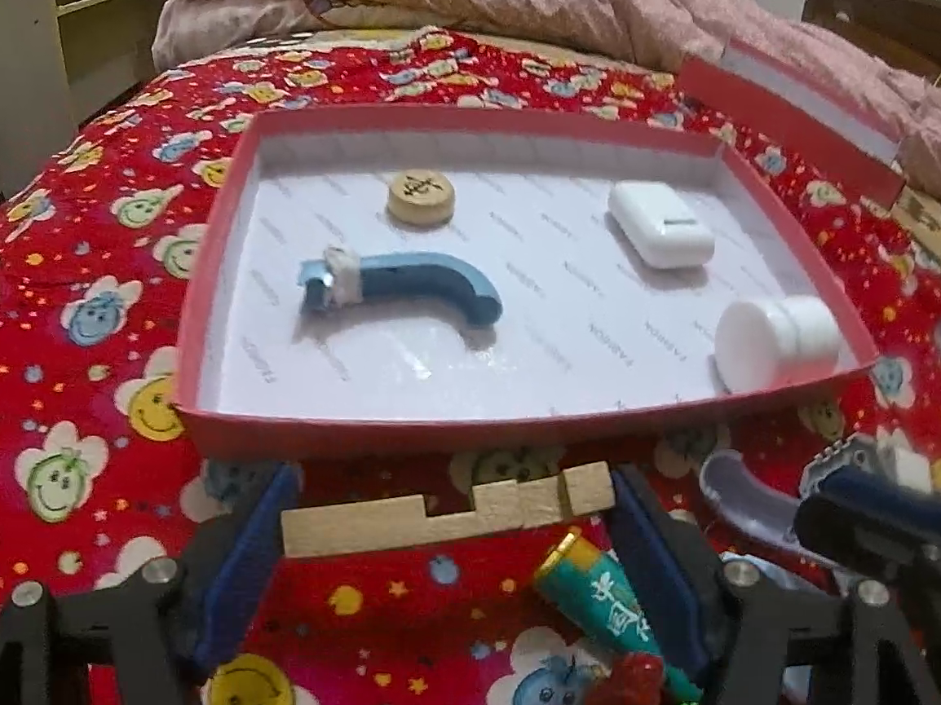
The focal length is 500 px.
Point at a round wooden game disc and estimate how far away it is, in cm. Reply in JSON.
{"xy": [419, 196], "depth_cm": 21.7}
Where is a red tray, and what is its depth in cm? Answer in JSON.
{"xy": [386, 425], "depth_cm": 12.6}
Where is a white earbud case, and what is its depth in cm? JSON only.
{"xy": [660, 226], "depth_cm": 20.9}
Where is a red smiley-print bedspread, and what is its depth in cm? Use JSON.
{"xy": [60, 352], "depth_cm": 16.1}
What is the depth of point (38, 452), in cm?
13.5
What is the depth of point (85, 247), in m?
0.198
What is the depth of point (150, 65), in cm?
164.2
